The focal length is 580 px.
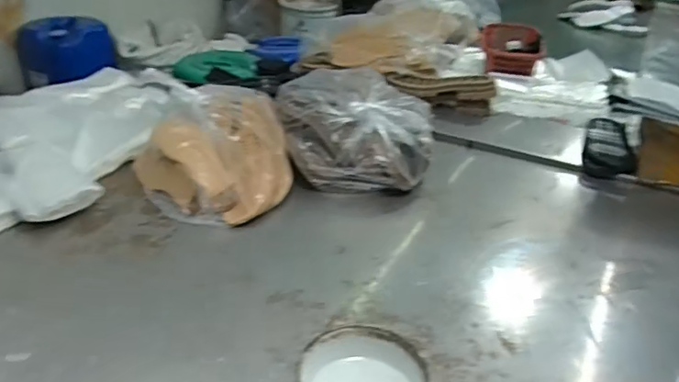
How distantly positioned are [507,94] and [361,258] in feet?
2.128

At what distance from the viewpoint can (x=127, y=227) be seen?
981mm

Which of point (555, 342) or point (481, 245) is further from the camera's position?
point (481, 245)

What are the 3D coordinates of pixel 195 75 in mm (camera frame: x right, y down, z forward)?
(-371, -297, 1495)

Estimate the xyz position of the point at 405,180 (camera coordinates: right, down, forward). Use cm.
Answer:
(11.7, -1.9, 103.5)

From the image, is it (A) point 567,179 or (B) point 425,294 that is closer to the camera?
(B) point 425,294

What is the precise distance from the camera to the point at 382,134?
3.453ft

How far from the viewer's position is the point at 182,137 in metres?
1.040

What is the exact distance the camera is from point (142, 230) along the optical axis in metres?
0.971

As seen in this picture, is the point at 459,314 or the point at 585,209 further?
the point at 585,209

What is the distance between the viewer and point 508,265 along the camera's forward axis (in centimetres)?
89.6

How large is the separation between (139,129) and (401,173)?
55.8cm

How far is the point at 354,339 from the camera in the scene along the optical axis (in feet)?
2.299

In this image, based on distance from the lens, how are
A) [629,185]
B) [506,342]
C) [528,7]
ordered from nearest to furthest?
[506,342] < [629,185] < [528,7]

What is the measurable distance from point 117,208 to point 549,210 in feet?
2.502

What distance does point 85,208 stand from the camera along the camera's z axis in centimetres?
102.1

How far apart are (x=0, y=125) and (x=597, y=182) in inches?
45.99

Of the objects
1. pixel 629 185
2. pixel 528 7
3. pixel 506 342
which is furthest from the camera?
pixel 528 7

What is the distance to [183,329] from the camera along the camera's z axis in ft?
2.567

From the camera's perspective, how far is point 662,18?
1640 millimetres

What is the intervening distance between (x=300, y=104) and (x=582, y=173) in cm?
55.7

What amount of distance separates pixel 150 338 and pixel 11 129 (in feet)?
2.093

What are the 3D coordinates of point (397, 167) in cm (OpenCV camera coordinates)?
(10.4, -4.2, 102.9)
